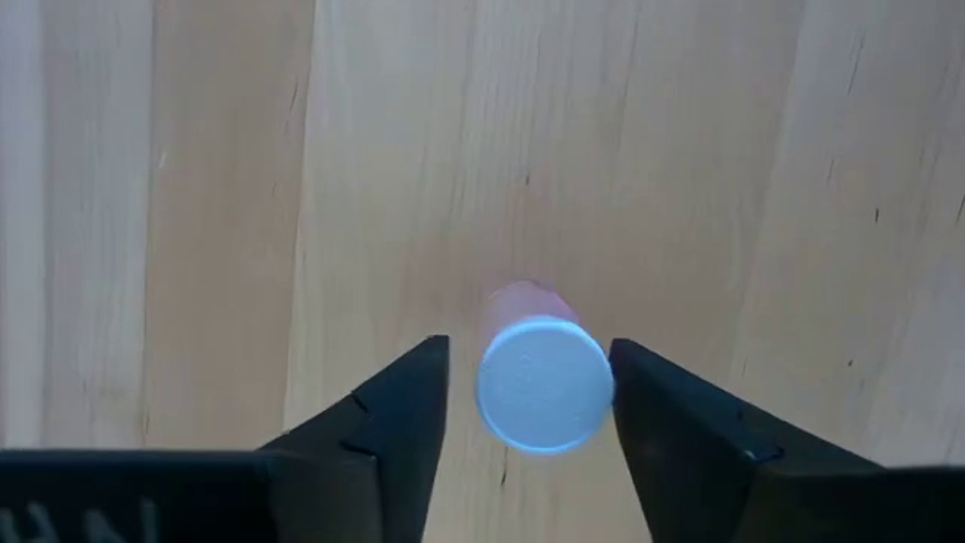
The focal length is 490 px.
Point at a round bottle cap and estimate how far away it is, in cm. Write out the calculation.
Position in the image: (545, 383)
Edges: (476, 380), (613, 389)
Span in the image = √((613 − 476)² + (389 − 380)²) = 137 px
Physical span ≈ 2.7 cm
Distance from the camera = focal length × physical span ÷ span in the image = 490 × 2.7 ÷ 137 = 9.7 cm
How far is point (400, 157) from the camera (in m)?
0.148
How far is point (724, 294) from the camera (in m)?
0.152
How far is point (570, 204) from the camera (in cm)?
14.9
